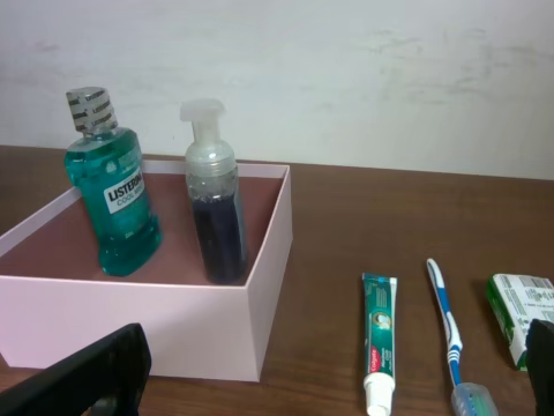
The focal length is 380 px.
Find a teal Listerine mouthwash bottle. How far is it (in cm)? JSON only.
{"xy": [104, 155], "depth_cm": 32.0}
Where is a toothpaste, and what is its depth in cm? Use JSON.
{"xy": [379, 383], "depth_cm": 25.6}
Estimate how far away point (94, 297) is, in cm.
23.8
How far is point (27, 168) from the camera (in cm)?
60.7
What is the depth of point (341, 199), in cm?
53.1
